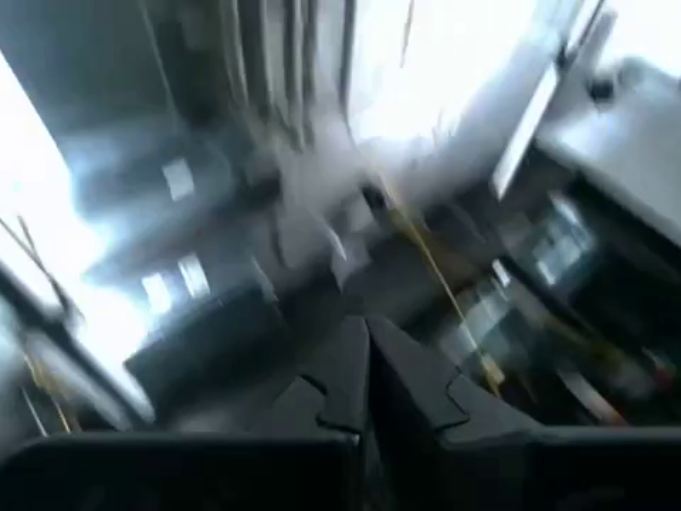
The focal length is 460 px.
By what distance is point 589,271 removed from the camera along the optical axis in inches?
117.10

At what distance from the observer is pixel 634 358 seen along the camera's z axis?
2765 mm

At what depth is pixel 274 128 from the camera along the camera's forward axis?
1.867 meters

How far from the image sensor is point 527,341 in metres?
2.952

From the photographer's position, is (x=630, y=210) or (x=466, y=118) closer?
(x=466, y=118)

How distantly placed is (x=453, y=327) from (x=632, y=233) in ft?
4.125

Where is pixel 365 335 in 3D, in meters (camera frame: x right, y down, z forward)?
(0.005, 0.016, 0.092)

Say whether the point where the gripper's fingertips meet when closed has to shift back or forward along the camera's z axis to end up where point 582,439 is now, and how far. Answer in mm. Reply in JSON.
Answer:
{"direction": "back", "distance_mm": 74}

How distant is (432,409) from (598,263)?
332.8cm

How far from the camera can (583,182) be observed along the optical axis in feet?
10.095

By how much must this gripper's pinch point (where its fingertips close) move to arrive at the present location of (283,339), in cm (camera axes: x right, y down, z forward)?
(-33.4, 45.7, 247.0)

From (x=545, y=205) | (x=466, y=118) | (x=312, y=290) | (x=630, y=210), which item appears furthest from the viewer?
(x=545, y=205)

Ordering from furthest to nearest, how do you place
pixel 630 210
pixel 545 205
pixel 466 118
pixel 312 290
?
pixel 545 205, pixel 630 210, pixel 312 290, pixel 466 118

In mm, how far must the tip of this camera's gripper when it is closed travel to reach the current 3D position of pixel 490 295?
3114

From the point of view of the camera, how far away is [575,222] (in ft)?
10.051

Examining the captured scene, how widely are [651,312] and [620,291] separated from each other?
200mm

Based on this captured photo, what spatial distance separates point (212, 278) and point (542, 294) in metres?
2.104

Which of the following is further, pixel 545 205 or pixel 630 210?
pixel 545 205

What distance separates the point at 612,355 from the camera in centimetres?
281.0

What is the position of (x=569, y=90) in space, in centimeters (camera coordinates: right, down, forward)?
(125.8, -91.1, 256.1)

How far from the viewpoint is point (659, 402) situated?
8.671 feet

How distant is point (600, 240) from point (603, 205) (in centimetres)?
23.3

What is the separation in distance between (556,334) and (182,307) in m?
2.267

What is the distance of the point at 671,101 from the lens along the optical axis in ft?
8.863

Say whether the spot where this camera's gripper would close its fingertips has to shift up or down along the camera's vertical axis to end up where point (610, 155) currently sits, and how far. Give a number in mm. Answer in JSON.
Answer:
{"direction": "up", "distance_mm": 635}

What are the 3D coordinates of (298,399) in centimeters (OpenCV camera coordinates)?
(-0.6, 2.1, 6.6)
